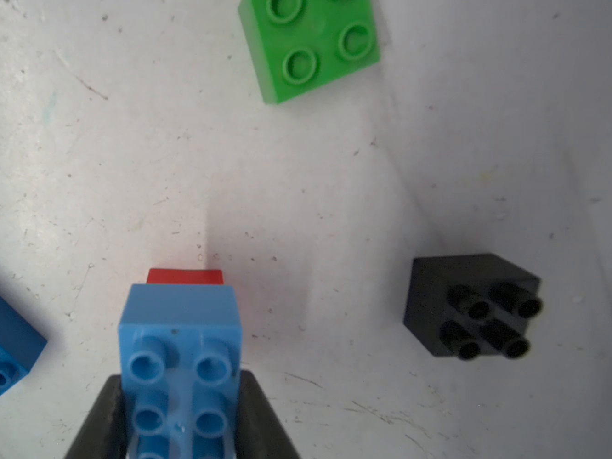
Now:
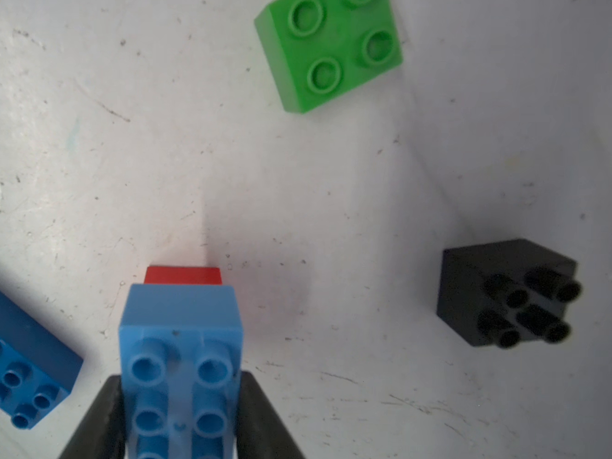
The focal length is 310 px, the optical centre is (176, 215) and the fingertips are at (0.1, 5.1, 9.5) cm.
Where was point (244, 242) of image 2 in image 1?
[216, 234]
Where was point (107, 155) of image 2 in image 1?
[82, 132]
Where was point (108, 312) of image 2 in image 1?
[75, 294]
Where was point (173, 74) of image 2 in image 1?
[154, 55]
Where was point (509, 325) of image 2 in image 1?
[470, 337]
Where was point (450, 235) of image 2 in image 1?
[421, 243]
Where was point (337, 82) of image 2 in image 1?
[312, 74]
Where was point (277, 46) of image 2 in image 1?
[256, 32]
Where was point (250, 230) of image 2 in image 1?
[223, 222]
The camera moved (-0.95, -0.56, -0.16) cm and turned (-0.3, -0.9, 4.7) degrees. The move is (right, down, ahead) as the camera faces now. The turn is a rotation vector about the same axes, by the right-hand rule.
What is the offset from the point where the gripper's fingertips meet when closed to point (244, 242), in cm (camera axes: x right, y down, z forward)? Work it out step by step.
Same point in image 1: (216, 234)
Lens distortion: small
Without the rotation = (216, 234) rotated by (0.3, 0.9, -4.7) degrees = (222, 229)
Disparity in x = 222 - 244 = -22 px
Pixels from centre = 222 - 176 = 46 px
Depth = (focal length × move right - pixels from centre × move ahead) / disparity = (310 × (-0.95) - 46 × (-0.16)) / (-22) = (-294.5 - (-7.36)) / (-22) = -287.14 / (-22) = 13.1 cm
Right of the camera = (x - centre x) × depth / focal length = (244 - 176) × 13.1 / 310 = 2.9 cm
Down from the camera = (y - centre y) × depth / focal length = (242 - 215) × 13.1 / 310 = 1.1 cm
From the fingertips = (right, down, depth) - fingertips = (2.9, 1.1, 13.1) - (0.1, 5.1, 9.5) = (2.8, -4.0, 3.6) cm
Between the fingers? no
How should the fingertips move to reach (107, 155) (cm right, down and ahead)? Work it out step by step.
Same point in image 1: (82, 132)
Lens distortion: small
Without the rotation = (82, 132) rotated by (0.3, 0.9, -4.7) degrees = (81, 138)
Disparity in x = 81 - 107 = -26 px
Pixels from centre = 81 - 176 = -95 px
Depth = (focal length × move right - pixels from centre × move ahead) / disparity = (310 × (-0.95) - (-95) × (-0.16)) / (-26) = (-294.5 - 15.2) / (-26) = -309.7 / (-26) = 11.9 cm
Right of the camera ≈ -2.7 cm
Down from the camera ≈ -2.1 cm
From the fingertips = (right, down, depth) - fingertips = (-2.7, -2.1, 11.9) - (0.1, 5.1, 9.5) = (-2.8, -7.2, 2.4) cm
Between the fingers? no
